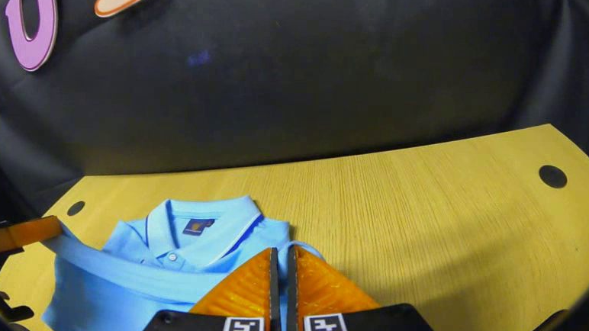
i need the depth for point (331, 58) It's roughly 27.4cm from the lens.
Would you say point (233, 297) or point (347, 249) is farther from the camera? My answer is point (347, 249).
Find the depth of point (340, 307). 8.4cm.
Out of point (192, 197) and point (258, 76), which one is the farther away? The farther one is point (192, 197).
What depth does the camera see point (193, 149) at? I'd say 36.7cm.
